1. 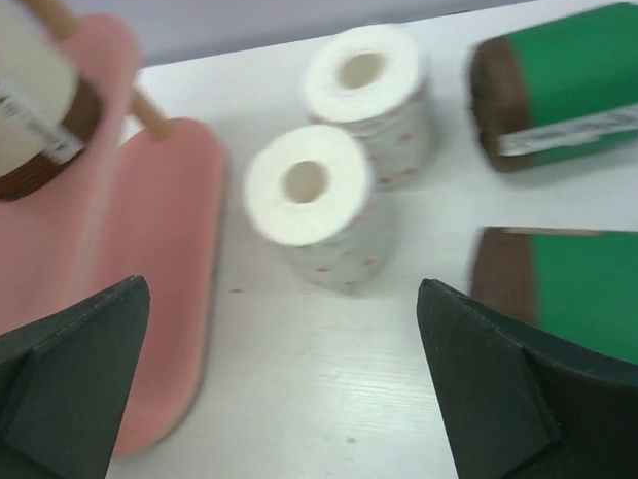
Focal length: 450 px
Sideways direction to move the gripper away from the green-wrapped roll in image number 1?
Left.
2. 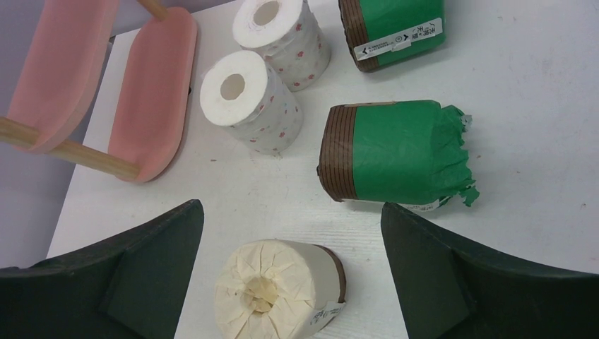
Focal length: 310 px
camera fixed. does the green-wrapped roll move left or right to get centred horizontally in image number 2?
Left.
